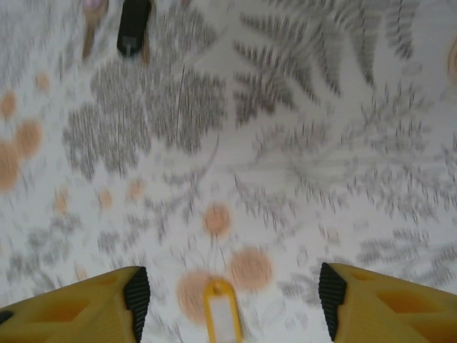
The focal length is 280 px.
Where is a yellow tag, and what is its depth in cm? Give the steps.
Position in the image: (219, 300)
Endpoints: (205, 314), (238, 309)
Size in pixels = √((238 - 205)² + (314 - 309)²) = 33 px
Actual size ≈ 2.3 cm
Distance from the camera = focal length × actual size / size in pixels = 280 × 2.3 / 33 = 19.5 cm
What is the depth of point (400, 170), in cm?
15.3
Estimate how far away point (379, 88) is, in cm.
15.5
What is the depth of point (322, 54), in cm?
16.5
